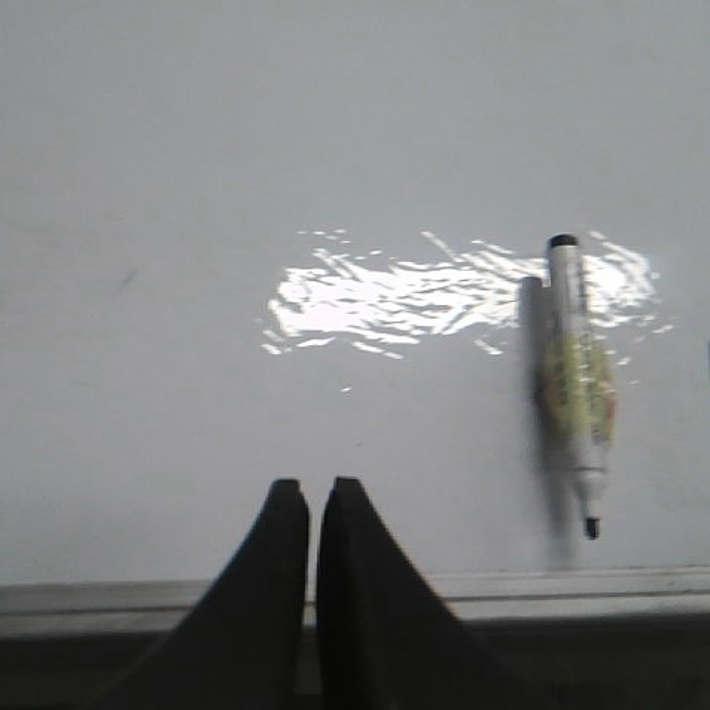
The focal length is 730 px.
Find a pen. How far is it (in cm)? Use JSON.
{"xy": [579, 393], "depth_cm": 29.1}
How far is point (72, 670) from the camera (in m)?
0.27
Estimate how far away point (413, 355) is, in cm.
31.9
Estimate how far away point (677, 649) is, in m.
0.29
